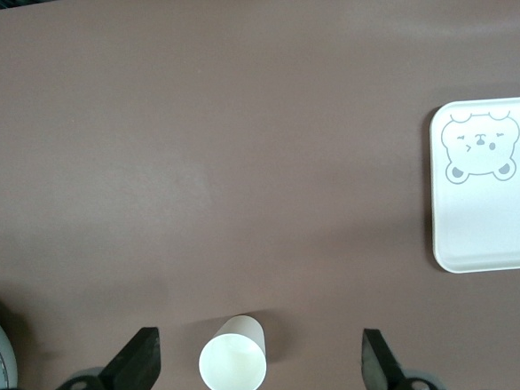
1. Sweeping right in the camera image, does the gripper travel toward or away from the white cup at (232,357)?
away from
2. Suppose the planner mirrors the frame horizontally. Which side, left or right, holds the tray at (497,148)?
left
